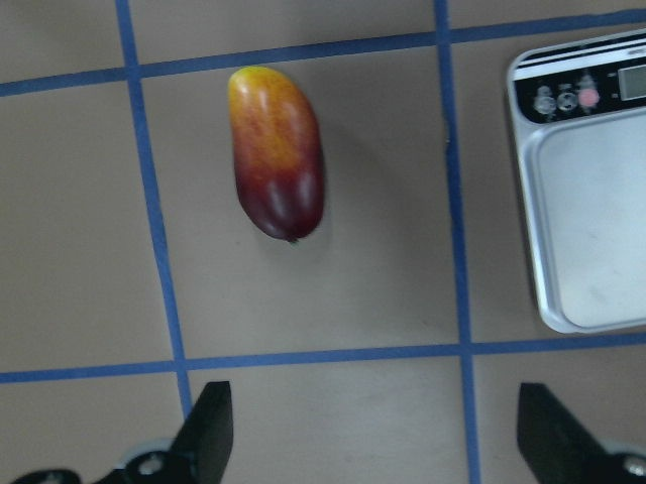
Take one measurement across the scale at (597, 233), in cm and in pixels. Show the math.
Physical span: about 20.9 cm
Edge pixels: (576, 41), (576, 332)
Apparent span = 332 - 41 = 291 px
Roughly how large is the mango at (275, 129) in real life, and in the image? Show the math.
Physical span: about 12.0 cm
Edge pixels: (269, 68), (286, 240)
Apparent span = sqrt((286 - 269)^2 + (240 - 68)^2) = 173 px
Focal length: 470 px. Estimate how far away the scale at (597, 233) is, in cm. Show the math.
Depth = focal length * physical span / apparent span = 470 * 20.9 / 291 = 33.8 cm
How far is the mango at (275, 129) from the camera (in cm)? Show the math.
Depth = focal length * physical span / apparent span = 470 * 12.0 / 173 = 32.6 cm
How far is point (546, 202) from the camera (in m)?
0.333
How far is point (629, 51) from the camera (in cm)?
31.8
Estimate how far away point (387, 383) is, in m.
0.375
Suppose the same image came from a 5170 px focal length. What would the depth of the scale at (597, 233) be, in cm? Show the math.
Depth = focal length * physical span / apparent span = 5170 * 20.9 / 291 = 371.3 cm
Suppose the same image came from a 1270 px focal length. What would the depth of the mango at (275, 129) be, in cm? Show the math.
Depth = focal length * physical span / apparent span = 1270 * 12.0 / 173 = 88.1 cm
